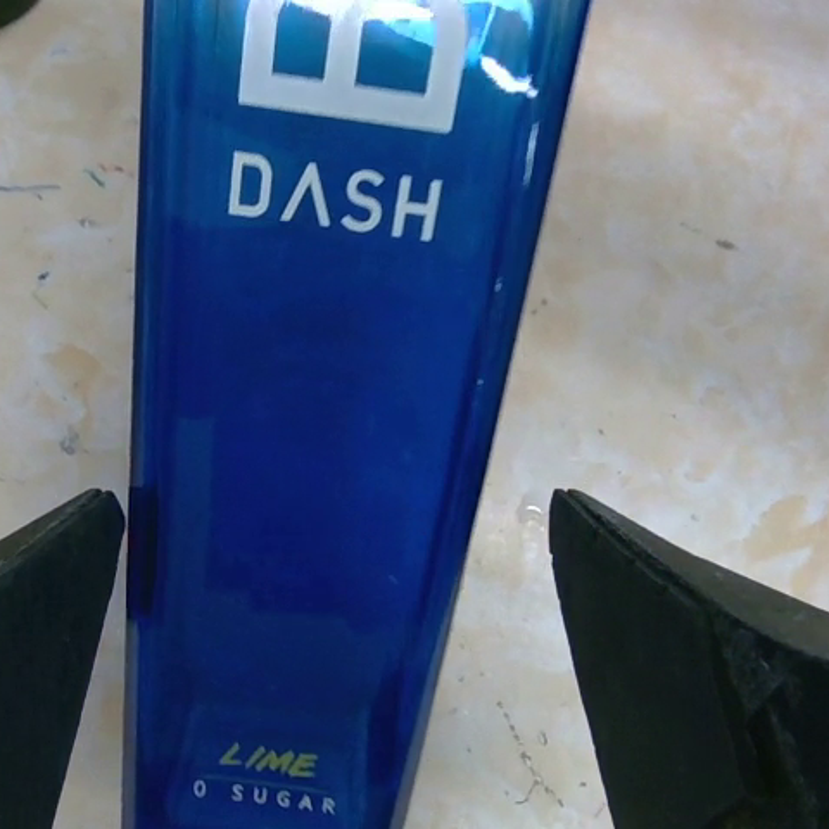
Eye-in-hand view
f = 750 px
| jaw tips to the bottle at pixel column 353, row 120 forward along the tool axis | 0.6in |
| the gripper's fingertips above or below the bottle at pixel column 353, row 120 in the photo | below |
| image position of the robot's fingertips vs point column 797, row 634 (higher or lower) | higher |
